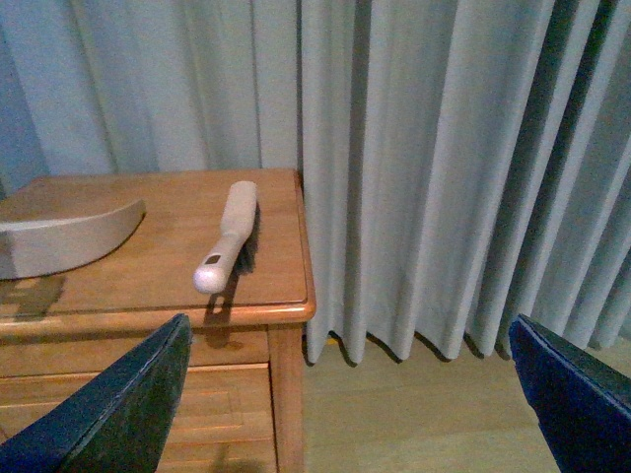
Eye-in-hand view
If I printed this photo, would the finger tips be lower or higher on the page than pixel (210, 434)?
higher

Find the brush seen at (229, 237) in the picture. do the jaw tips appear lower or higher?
lower

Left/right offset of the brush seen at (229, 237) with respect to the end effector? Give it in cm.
left: 9.6 centimetres

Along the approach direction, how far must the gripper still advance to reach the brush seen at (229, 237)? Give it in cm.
about 27.0 centimetres

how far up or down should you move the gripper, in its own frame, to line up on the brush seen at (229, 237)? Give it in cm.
down: 12.7 centimetres

